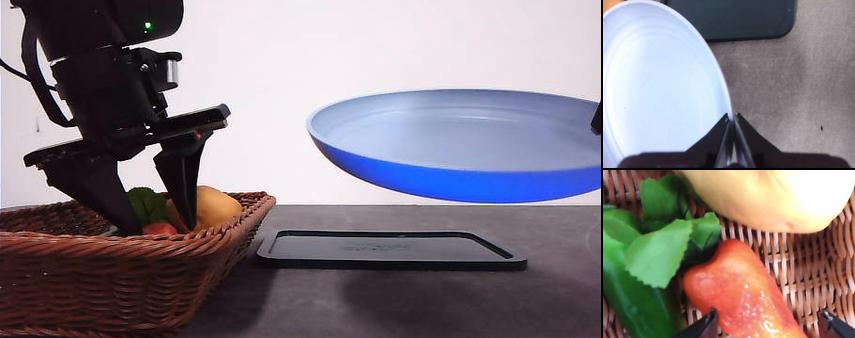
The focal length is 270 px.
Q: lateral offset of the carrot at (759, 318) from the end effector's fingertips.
4 mm to the left
